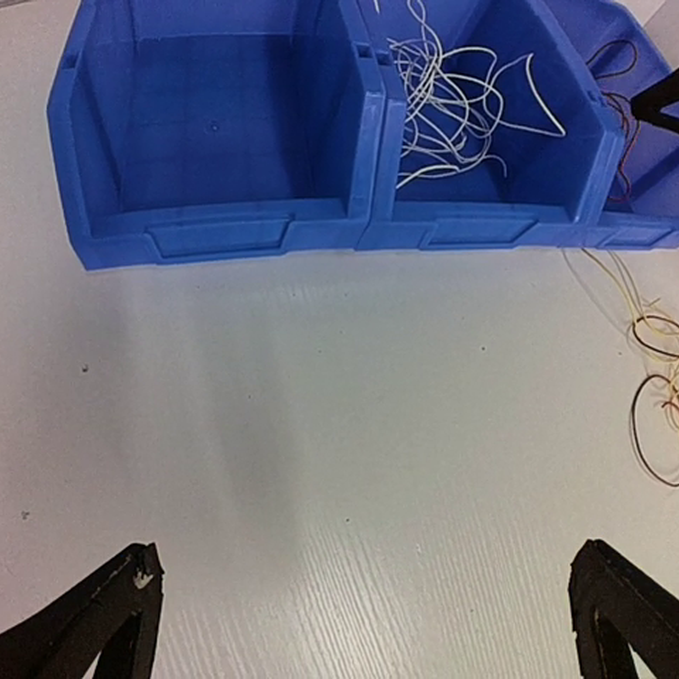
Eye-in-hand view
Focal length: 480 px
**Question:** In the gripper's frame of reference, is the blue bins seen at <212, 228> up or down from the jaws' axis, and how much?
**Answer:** 37 millimeters up

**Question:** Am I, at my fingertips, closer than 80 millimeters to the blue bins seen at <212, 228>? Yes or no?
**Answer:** no

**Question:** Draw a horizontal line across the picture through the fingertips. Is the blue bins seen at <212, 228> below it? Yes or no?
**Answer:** no

